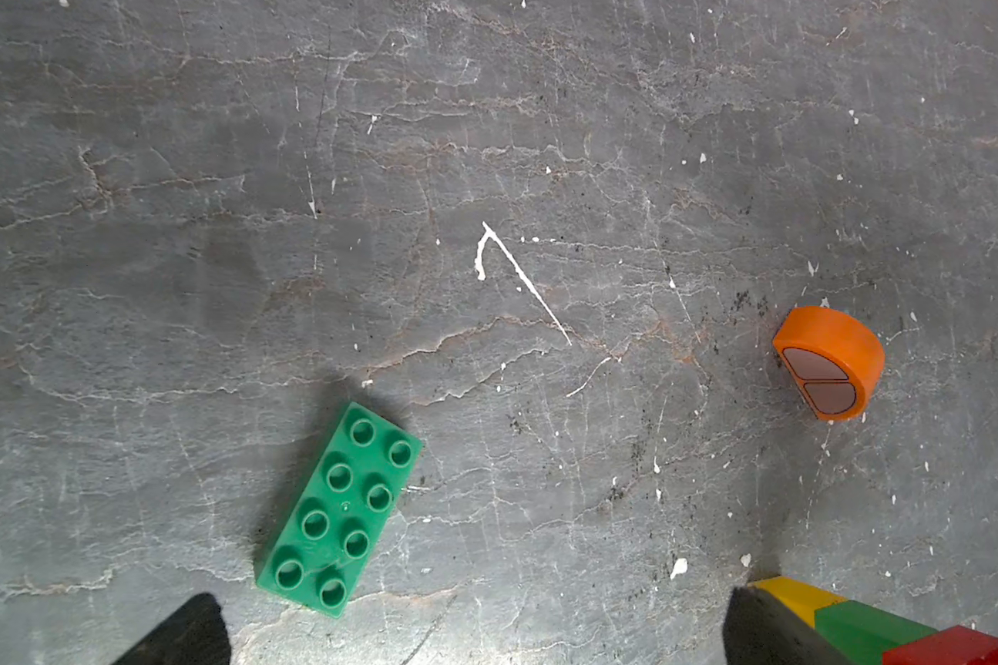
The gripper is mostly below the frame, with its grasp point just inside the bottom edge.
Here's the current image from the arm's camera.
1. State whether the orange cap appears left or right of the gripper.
Right
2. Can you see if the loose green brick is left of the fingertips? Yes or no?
Yes
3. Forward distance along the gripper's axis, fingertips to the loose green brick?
Approximately 74 mm
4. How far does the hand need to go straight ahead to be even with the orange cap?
Approximately 199 mm
